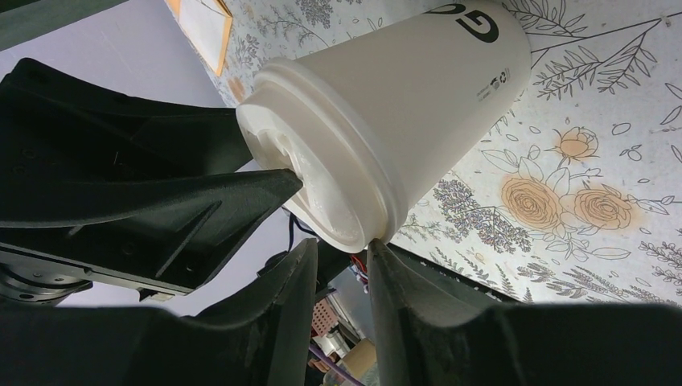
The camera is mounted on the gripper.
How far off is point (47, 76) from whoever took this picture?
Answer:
15.2 centimetres
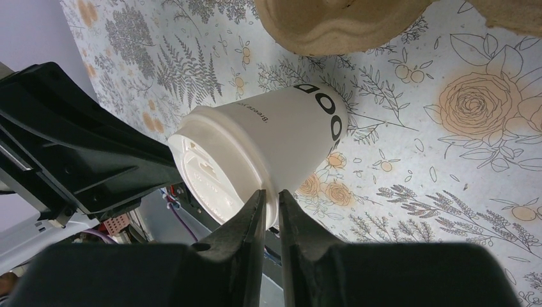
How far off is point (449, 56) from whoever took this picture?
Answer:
16.5 centimetres
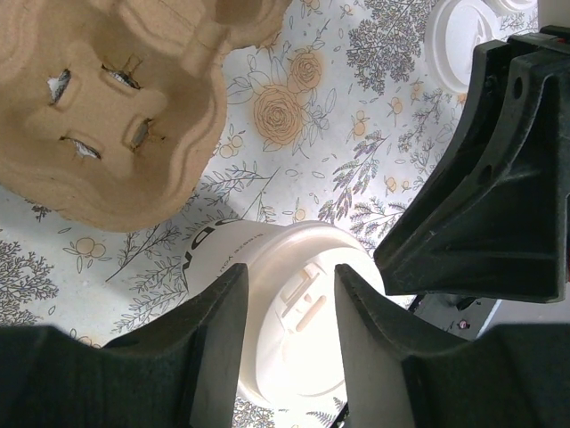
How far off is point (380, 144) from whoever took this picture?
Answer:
33.5 centimetres
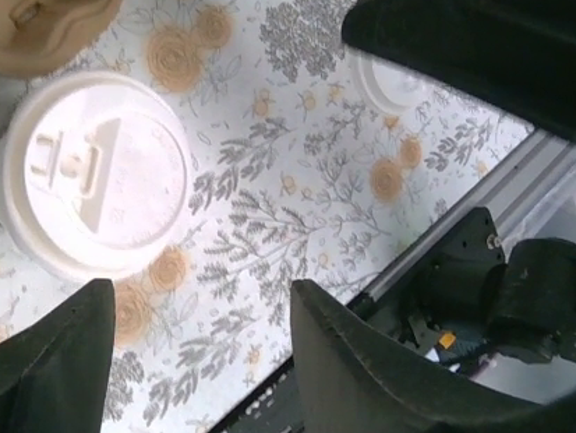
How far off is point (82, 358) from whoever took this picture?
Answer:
10.3 centimetres
